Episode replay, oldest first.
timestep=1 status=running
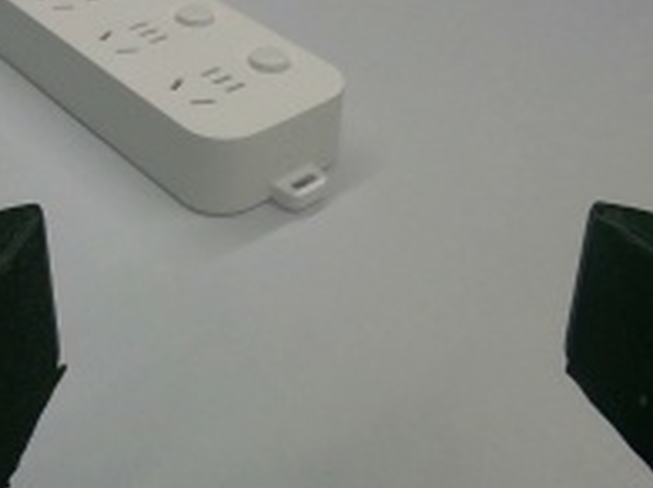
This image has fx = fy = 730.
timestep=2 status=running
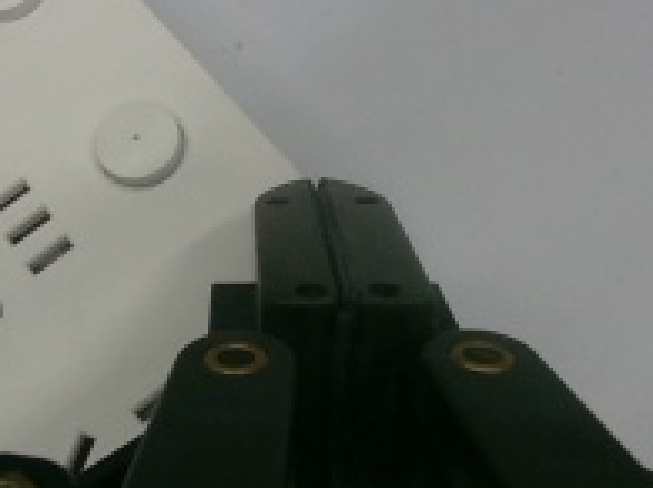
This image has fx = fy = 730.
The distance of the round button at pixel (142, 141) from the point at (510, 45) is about 86 millimeters.
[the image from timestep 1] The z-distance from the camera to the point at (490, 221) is 262 millimeters.
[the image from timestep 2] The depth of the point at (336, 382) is 83 millimeters.
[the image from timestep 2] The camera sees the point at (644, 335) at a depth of 140 millimeters.
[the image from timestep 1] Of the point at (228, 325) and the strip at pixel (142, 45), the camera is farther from the strip at pixel (142, 45).
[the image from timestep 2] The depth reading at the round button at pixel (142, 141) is 117 millimeters.
